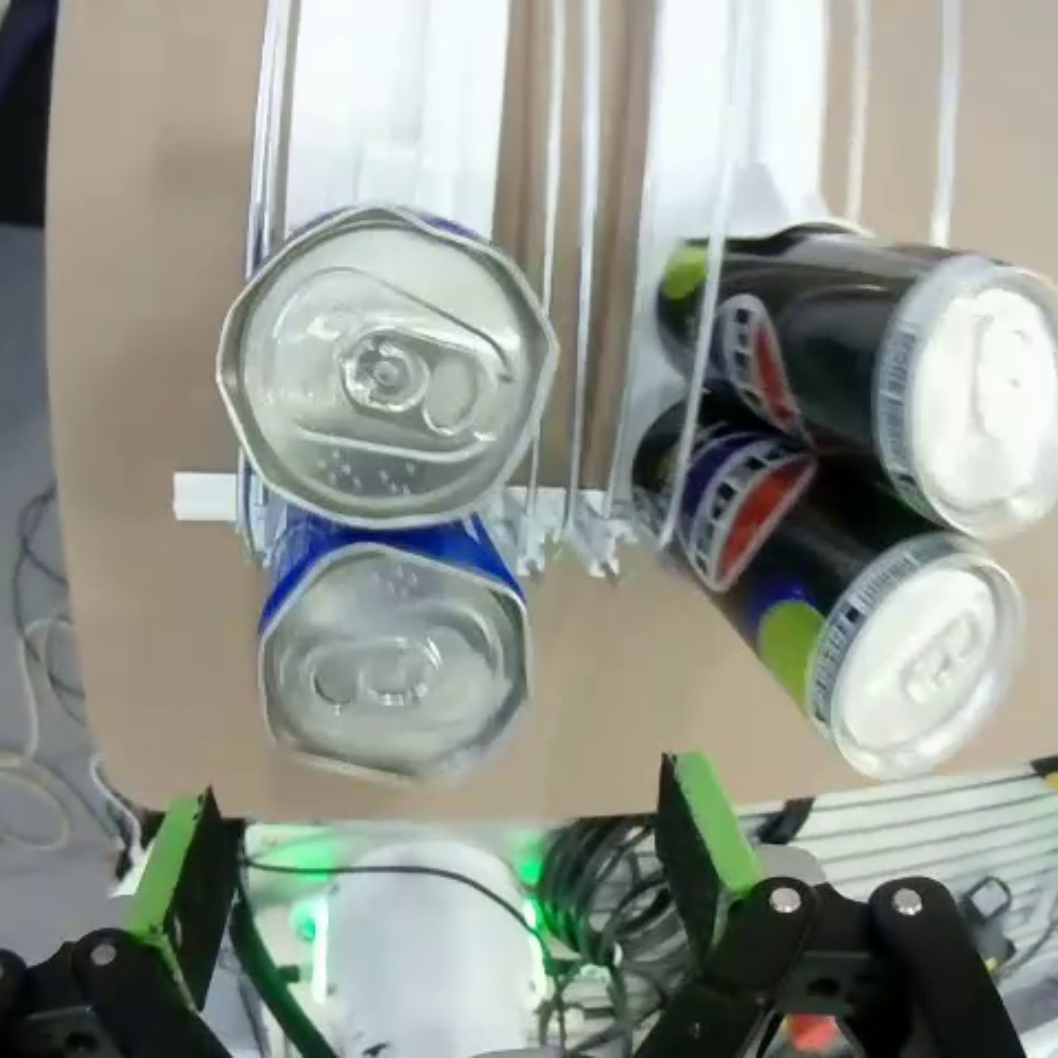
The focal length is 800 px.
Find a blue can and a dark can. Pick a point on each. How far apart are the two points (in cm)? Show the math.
Blue can: pixel (395, 629), depth ≈ 13.6 cm
Dark can: pixel (876, 611), depth ≈ 14.0 cm
Gap in the image plane ≈ 9.5 cm
Depth gap = 14.0 - 13.6 = 0.4 cm
Distance = √(gap in the image plane² + depth gap²) = √(9.5² + 0.4²) = 9.5 cm
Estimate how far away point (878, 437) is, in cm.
13.4
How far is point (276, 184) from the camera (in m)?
0.229
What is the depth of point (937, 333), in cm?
11.9
